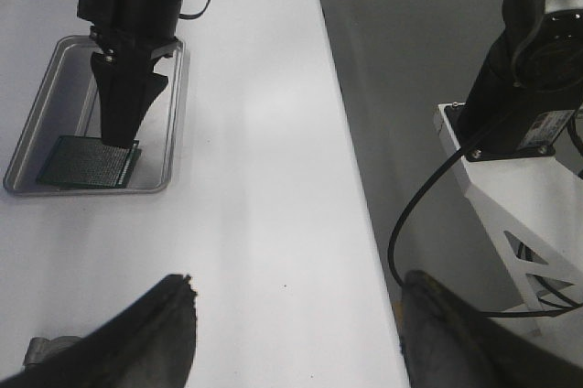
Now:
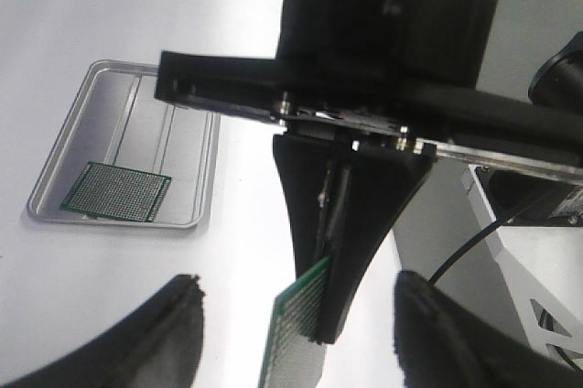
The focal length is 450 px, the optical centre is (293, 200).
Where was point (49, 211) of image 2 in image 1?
[26, 186]
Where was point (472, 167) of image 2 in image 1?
[442, 106]
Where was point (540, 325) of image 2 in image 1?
[518, 256]
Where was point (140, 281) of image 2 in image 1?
[114, 243]
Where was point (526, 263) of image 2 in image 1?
[496, 196]
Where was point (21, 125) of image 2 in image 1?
out of view
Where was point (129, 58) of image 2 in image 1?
hidden
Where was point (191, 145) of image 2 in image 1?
[160, 111]
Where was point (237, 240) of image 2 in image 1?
[207, 198]
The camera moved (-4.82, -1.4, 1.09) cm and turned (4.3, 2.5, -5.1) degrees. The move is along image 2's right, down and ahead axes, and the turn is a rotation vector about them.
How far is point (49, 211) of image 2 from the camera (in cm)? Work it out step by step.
Same point in image 1: (26, 186)
Lens distortion: small
Without the rotation = (26, 186) rotated by (-4.3, -2.5, 5.1) degrees = (0, 195)
Disparity in x = 0 - 49 = -49 px
Pixels from centre = 0 - 293 = -293 px
Depth = (focal length * move right - pixels from centre * move ahead) / disparity = (450 * (-4.82) - (-293) * 1.09) / (-49) = (-2169 - (-319.37)) / (-49) = -1849.63 / (-49) = 37.7 cm
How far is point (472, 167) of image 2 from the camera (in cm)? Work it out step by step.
Same point in image 1: (442, 106)
Lens distortion: small
Without the rotation = (442, 106) rotated by (-4.3, -2.5, 5.1) degrees = (425, 154)
Disparity in x = 425 - 472 = -47 px
Pixels from centre = 425 - 293 = 132 px
Depth = (focal length * move right - pixels from centre * move ahead) / disparity = (450 * (-4.82) - 132 * 1.09) / (-47) = (-2169 - 143.88) / (-47) = -2312.88 / (-47) = 49.2 cm
